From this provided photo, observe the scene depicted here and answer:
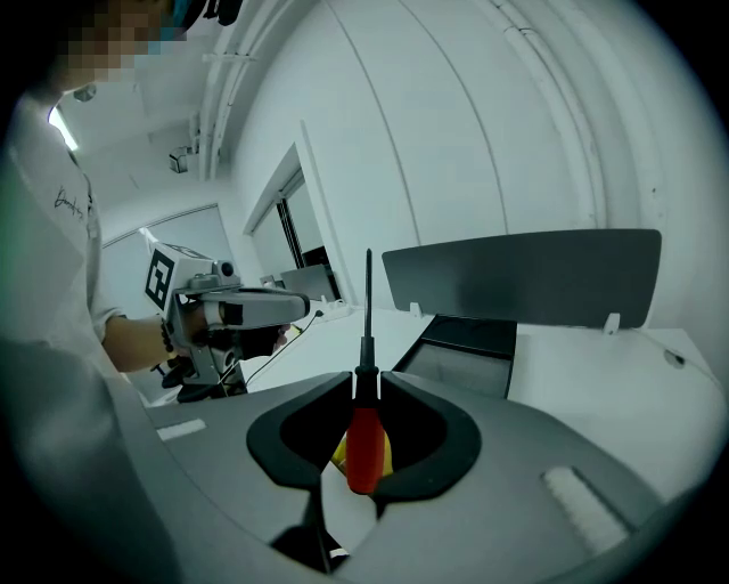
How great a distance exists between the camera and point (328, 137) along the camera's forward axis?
686 mm

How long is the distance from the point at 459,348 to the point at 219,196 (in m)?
3.519

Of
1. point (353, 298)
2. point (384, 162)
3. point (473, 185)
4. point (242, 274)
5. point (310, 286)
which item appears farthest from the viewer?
point (242, 274)

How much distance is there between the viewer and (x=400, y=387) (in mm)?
81

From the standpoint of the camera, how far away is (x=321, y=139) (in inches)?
28.27

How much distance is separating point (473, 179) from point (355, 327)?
0.661m

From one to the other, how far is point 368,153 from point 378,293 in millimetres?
644

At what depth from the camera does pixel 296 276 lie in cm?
127.1

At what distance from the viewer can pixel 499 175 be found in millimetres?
364

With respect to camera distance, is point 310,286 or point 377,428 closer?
point 377,428

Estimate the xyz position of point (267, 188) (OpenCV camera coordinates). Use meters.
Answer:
(-0.909, -0.907, 1.327)

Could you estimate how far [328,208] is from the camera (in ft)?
2.892

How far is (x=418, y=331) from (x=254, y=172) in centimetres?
204.1

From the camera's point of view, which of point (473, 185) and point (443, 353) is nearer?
point (443, 353)

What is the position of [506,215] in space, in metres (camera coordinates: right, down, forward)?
(0.409, -0.212, 0.399)

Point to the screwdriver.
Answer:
(363,447)

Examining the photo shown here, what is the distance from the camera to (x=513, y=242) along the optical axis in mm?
324

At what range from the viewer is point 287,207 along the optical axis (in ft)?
4.970
